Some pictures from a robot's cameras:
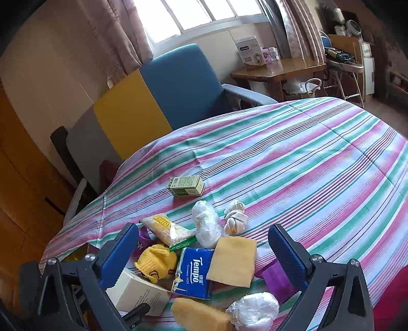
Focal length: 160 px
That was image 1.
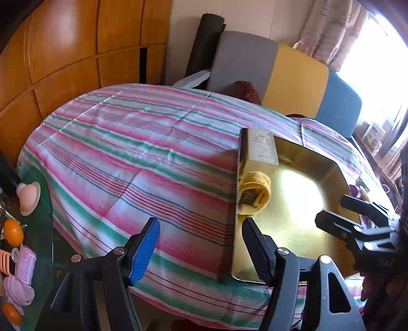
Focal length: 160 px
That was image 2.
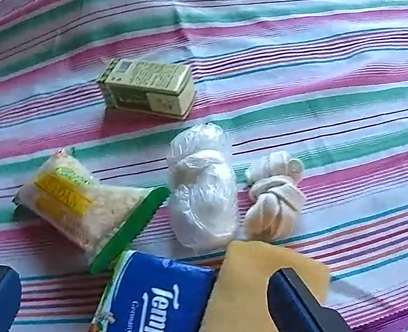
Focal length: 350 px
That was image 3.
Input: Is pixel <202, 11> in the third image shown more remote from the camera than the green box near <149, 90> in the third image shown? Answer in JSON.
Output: {"answer": true}
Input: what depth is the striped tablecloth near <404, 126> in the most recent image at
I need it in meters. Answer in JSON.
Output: {"answer_m": 0.248}
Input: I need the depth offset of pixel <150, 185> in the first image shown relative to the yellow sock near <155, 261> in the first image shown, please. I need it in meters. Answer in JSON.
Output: {"answer_m": 0.204}
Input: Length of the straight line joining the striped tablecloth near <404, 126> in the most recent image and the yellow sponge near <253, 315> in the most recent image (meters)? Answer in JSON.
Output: {"answer_m": 0.196}
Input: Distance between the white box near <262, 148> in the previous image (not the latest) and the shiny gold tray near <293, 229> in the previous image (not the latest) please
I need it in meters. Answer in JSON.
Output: {"answer_m": 0.150}
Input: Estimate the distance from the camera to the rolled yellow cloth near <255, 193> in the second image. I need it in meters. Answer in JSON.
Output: {"answer_m": 0.195}
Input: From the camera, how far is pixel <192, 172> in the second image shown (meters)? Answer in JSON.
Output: {"answer_m": 0.275}
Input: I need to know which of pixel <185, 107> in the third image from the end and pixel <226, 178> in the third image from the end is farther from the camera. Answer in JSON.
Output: {"answer": "pixel <185, 107> in the third image from the end"}
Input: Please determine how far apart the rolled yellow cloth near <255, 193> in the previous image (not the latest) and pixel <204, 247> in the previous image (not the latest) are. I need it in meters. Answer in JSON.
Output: {"answer_m": 0.097}
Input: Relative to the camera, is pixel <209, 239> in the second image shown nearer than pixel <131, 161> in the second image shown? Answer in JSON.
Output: {"answer": true}
